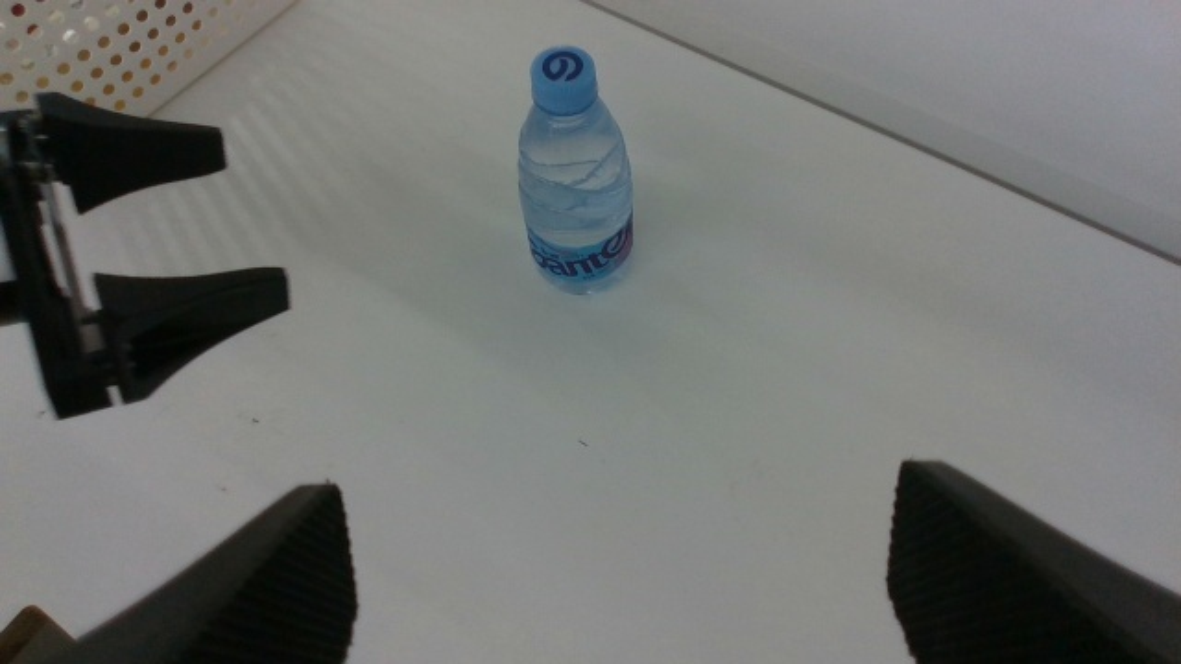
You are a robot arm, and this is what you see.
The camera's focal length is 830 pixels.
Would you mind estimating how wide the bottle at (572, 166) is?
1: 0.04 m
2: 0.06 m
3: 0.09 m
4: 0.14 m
2
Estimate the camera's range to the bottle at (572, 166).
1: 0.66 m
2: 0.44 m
2
